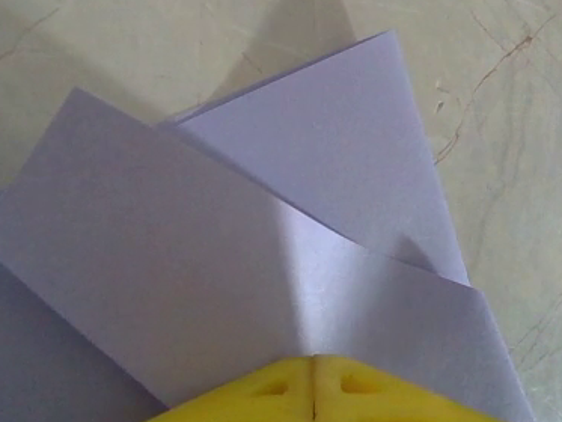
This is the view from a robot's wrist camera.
Along the camera's viewing axis, pixel (128,146) is 7 cm out.
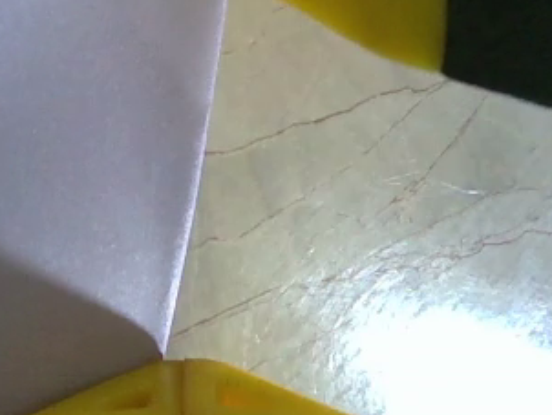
Along the camera's viewing axis, pixel (479,156) is 13 cm out.
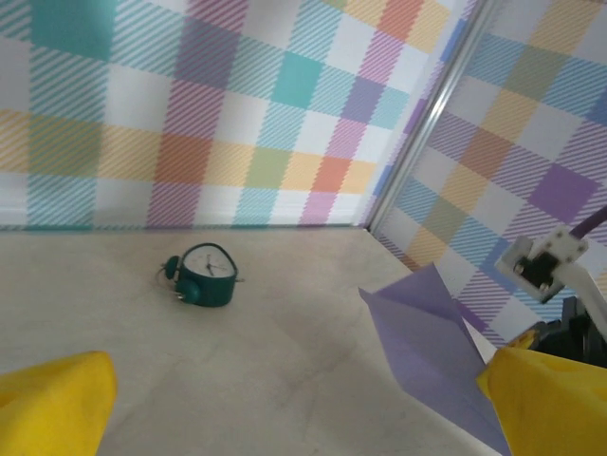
Along the camera's viewing axis, pixel (347,247) is 86 cm out.
